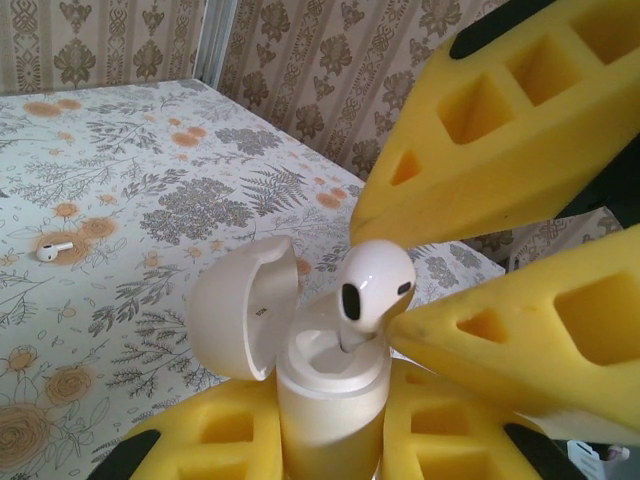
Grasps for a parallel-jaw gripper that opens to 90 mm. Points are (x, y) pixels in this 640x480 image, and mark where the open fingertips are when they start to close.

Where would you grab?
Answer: [[26, 240], [77, 269]]

